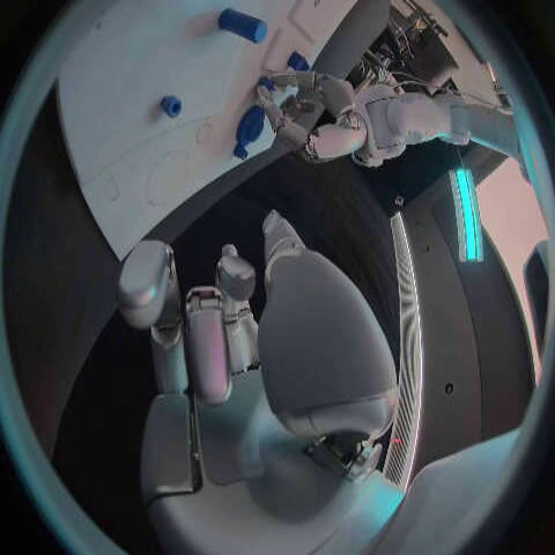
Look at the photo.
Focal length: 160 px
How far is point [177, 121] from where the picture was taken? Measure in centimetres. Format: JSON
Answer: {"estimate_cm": 11.9}
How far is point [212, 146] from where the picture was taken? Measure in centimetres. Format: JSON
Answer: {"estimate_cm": 20.0}
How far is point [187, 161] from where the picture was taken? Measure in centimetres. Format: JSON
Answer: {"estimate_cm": 17.5}
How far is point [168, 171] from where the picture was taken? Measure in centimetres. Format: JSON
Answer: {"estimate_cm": 15.5}
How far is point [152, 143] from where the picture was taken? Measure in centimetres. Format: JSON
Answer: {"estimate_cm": 10.9}
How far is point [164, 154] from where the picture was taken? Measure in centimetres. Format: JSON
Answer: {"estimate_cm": 13.3}
